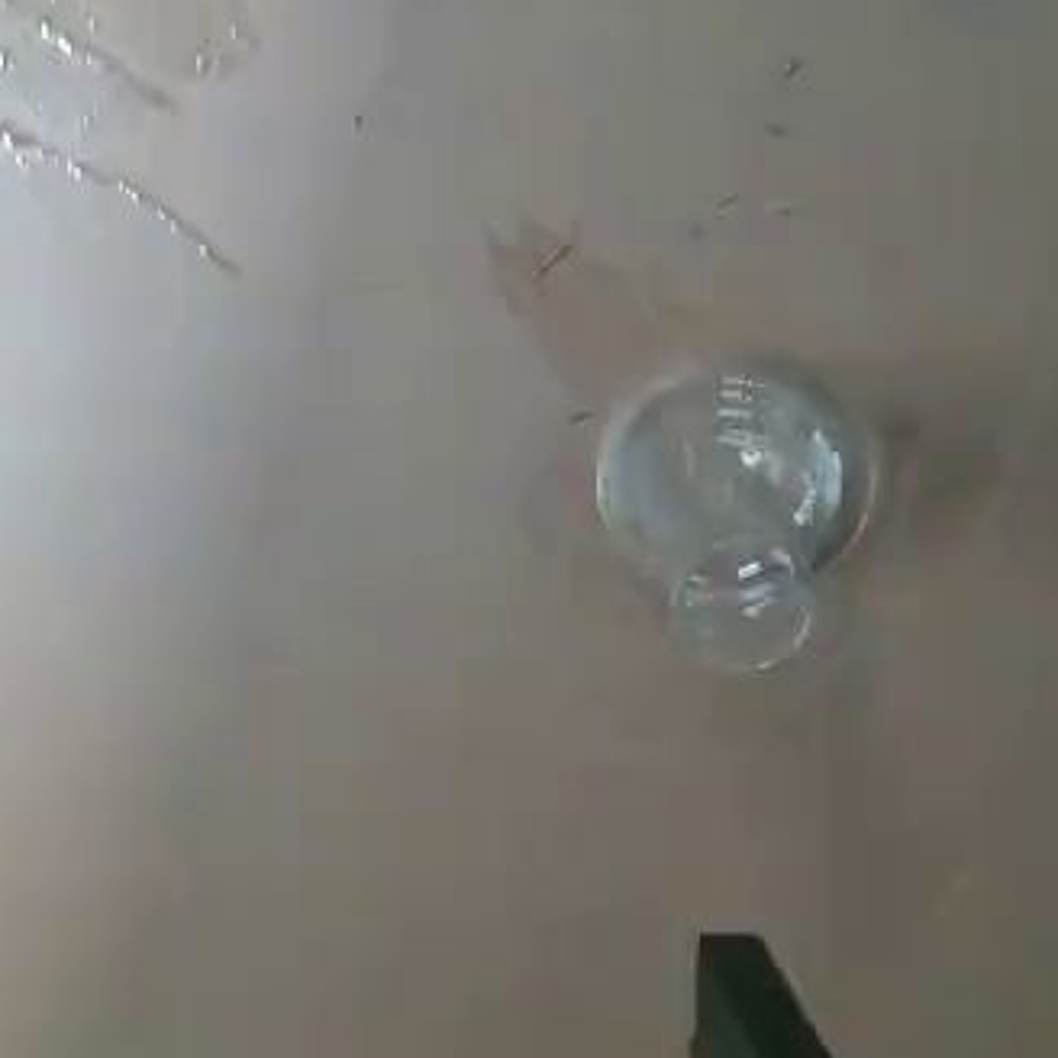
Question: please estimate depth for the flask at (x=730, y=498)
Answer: 44.9 cm

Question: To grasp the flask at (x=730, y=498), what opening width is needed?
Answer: 9.1 cm

